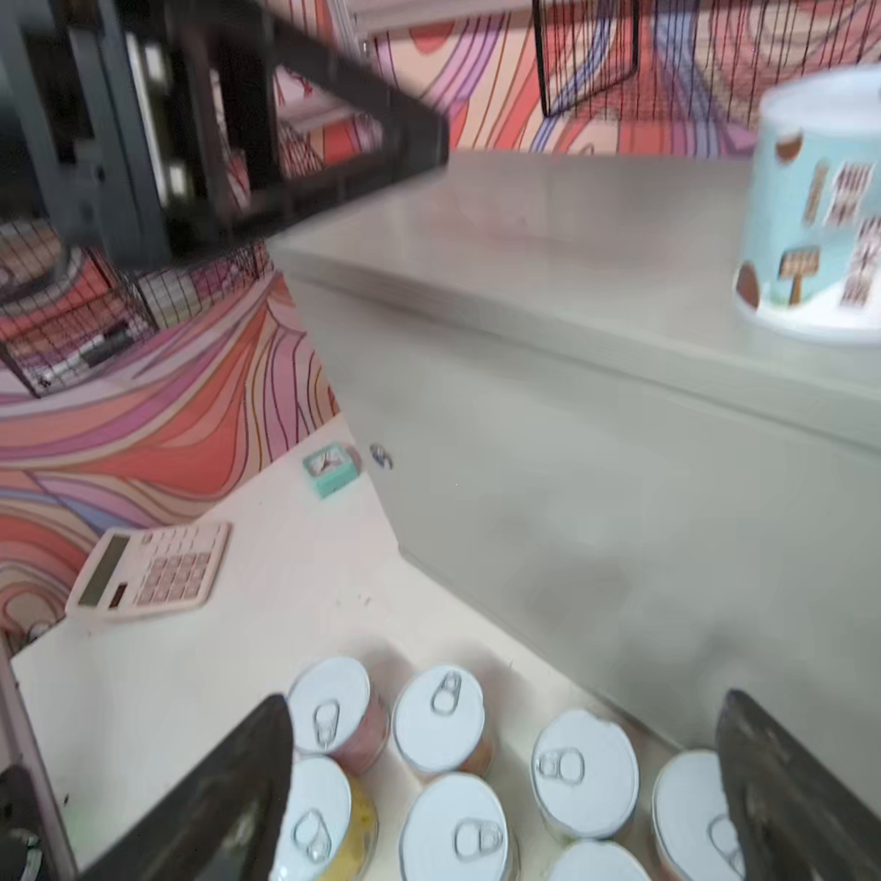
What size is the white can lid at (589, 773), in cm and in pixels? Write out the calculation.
True span ≈ 7.3 cm
Opposite edges: (531, 773), (639, 773)
Span in the image = 639 - 531 = 108 px
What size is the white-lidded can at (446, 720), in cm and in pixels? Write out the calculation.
True span ≈ 7.4 cm
Opposite edges: (392, 723), (486, 719)
Span in the image = √((486 - 392)² + (723 - 719)²) = 94 px
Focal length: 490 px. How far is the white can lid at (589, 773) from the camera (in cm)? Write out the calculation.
Distance = focal length × true span / span in the image = 490 × 7.3 / 108 = 33.1 cm
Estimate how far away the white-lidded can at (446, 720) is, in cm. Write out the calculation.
Distance = focal length × true span / span in the image = 490 × 7.4 / 94 = 38.6 cm
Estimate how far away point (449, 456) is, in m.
0.357
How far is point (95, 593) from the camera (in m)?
0.570
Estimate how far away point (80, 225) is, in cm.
12.7
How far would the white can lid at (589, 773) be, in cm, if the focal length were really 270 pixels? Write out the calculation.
Distance = focal length × true span / span in the image = 270 × 7.3 / 108 = 18.2 cm
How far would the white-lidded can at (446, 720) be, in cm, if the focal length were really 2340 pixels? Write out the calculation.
Distance = focal length × true span / span in the image = 2340 × 7.4 / 94 = 184.2 cm
